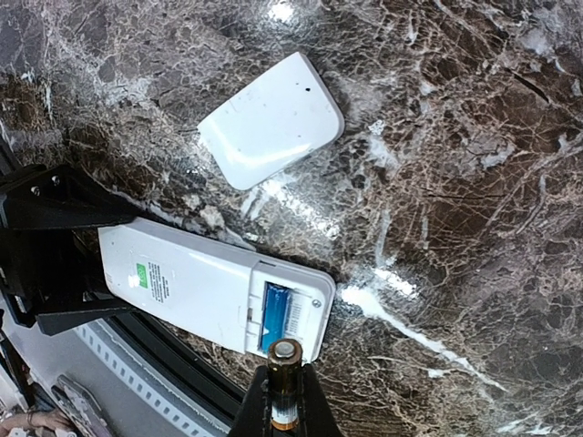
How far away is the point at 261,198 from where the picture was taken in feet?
0.454

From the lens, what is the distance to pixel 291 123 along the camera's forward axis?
11.2cm

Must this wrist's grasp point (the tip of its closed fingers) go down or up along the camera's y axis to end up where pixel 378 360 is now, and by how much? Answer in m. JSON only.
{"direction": "down", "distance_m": 0.020}

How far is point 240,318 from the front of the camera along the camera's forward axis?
143mm

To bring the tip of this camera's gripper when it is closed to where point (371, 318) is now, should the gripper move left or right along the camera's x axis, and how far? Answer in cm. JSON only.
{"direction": "right", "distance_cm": 4.1}

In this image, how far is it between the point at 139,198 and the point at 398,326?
154 mm

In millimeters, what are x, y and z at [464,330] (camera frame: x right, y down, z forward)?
(84, 52, 122)

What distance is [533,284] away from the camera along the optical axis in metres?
0.104

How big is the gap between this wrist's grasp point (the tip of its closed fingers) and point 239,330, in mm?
57

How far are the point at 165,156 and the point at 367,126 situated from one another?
101 mm

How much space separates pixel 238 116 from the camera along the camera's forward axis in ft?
0.390

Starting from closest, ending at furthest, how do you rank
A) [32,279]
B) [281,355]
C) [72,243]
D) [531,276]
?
[281,355]
[531,276]
[32,279]
[72,243]

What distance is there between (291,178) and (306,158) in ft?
0.036

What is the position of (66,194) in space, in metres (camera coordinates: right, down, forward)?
(-0.137, -0.016, 0.165)

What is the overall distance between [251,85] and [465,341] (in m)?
0.149

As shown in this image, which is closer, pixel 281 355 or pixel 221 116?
pixel 281 355

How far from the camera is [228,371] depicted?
0.187 m

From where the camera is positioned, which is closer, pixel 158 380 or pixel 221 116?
pixel 221 116

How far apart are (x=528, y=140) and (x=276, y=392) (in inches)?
4.98

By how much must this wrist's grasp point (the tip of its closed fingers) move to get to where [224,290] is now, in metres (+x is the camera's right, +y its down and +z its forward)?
(-0.027, -0.019, 0.047)

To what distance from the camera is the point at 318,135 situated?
111 millimetres

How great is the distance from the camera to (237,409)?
7.78 inches

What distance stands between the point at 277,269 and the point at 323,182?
0.042 meters

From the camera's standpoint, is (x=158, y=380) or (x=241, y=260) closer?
(x=241, y=260)

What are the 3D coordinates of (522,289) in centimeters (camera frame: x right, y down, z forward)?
(10.5, 3.1, 10.7)

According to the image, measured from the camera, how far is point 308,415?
6.4 centimetres

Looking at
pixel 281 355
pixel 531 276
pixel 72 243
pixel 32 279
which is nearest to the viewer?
pixel 281 355
